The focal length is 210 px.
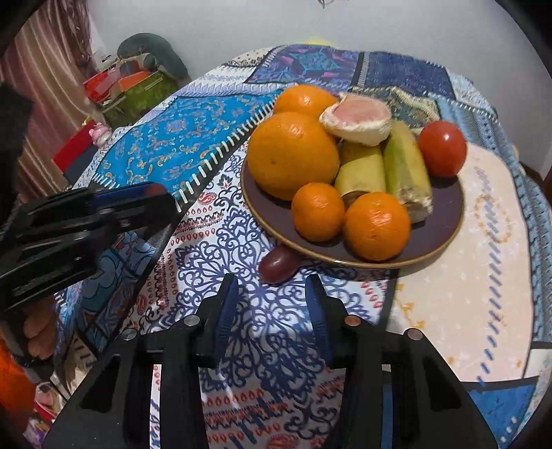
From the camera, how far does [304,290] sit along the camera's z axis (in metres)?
0.13

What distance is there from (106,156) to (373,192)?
0.35 metres

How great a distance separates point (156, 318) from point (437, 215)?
22.0cm

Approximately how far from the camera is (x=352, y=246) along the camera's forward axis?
0.11m

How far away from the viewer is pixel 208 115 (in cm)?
27.9

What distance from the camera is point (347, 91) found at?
0.29 m

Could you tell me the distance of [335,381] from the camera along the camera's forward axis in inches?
3.54

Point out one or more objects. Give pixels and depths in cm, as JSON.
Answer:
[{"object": "pomelo wedge", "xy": [357, 117], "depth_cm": 11.8}, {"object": "tomato", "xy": [442, 149], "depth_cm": 11.7}]

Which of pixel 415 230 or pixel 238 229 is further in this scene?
pixel 238 229

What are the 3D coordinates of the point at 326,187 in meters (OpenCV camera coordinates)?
(0.032, -0.024, 0.116)

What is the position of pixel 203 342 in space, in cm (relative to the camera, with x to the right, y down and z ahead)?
(-2.4, 4.2, 6.8)

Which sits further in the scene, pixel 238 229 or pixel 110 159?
pixel 110 159

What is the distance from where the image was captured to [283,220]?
0.466 feet

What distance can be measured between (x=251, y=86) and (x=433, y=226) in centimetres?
36.4

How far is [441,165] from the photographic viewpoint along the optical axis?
12.4 centimetres

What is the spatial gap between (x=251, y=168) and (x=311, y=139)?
0.05 meters

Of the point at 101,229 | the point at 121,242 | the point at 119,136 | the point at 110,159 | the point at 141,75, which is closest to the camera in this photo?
the point at 101,229

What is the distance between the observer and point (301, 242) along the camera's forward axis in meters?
0.12
